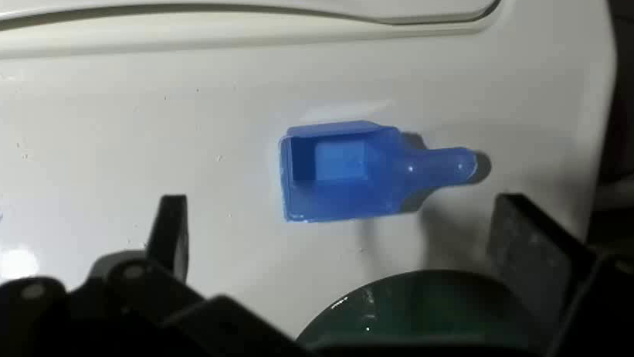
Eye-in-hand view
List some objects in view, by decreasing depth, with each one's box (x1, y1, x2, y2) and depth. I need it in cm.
- dark green bowl: [297, 270, 544, 351], 43.7 cm
- blue plastic scoop: [280, 121, 477, 222], 39.1 cm

